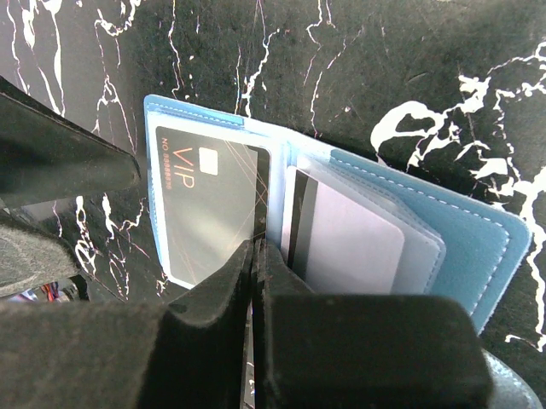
the card holder @ (480,240) separation from fingertips: 8.7 centimetres
fingertips to the dark VIP card @ (215,179): 3.4 centimetres
